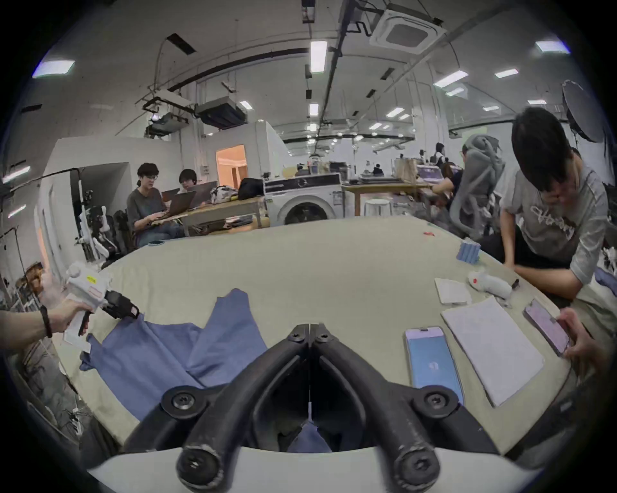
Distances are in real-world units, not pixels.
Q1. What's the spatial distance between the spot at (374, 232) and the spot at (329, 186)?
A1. 660 mm.

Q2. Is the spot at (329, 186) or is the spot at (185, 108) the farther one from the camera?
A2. The spot at (185, 108).

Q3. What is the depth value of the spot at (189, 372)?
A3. 208 mm.

